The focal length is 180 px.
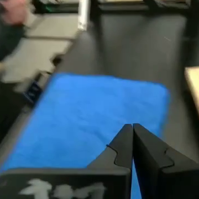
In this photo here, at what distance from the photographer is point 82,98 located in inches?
16.12

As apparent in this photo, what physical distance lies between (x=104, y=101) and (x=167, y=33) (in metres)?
0.30

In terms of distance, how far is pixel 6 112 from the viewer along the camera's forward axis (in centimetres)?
73.7

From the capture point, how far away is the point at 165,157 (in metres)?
0.06

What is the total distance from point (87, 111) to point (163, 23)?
0.39 m

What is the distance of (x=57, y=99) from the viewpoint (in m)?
0.42

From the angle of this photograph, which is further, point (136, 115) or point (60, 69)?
point (60, 69)

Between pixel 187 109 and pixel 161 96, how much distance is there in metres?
0.06

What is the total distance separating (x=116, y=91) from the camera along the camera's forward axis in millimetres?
404

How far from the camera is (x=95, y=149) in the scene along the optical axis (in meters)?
0.32

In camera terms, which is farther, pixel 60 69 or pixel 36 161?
pixel 60 69

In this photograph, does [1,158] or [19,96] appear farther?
[19,96]

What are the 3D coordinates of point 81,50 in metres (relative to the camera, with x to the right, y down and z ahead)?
(-0.052, -0.144, 0.529)

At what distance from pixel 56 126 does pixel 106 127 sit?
10.5 centimetres

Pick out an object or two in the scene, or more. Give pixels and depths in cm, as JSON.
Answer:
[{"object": "blue cloth", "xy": [97, 115], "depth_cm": 37.1}]

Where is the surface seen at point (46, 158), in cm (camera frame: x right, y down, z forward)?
(-9.5, 10.8, 33.0)

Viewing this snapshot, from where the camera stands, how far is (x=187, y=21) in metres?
0.53

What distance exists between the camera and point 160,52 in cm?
46.3
